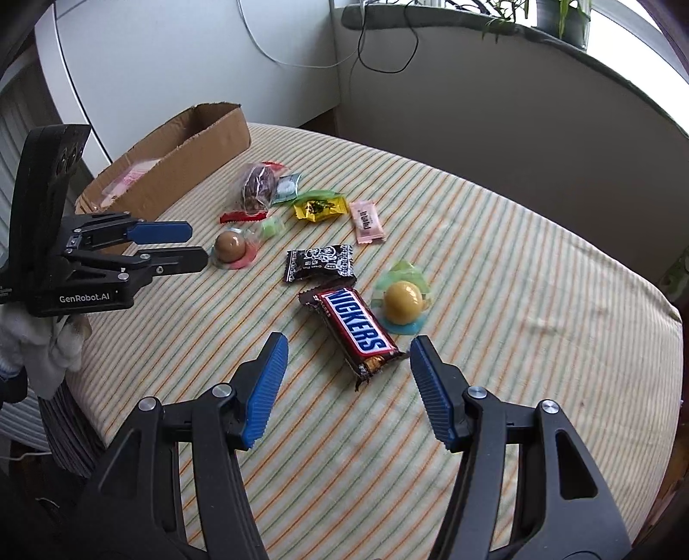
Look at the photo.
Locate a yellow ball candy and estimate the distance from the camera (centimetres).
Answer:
(402, 303), 16.0 cm
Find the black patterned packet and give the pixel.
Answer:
(321, 262)
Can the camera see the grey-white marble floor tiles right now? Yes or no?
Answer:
No.
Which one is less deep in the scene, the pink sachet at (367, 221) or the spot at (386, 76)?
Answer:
pink sachet at (367, 221)
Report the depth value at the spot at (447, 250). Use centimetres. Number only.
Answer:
19.6
